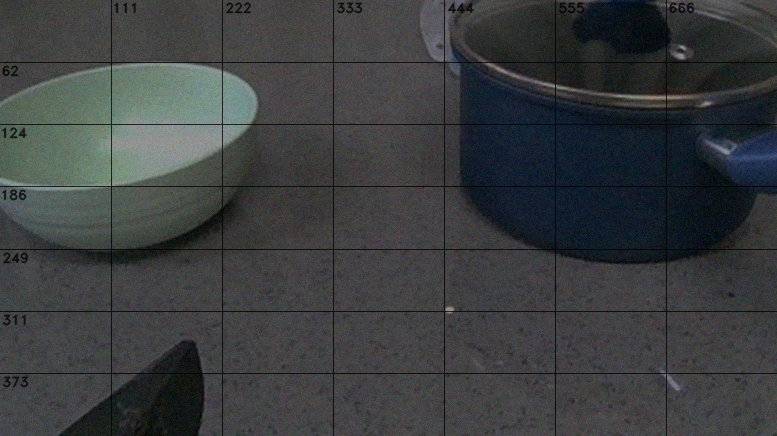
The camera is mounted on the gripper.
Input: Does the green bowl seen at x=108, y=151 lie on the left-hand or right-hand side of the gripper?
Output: Left
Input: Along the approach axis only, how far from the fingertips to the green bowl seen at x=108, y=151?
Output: 31cm
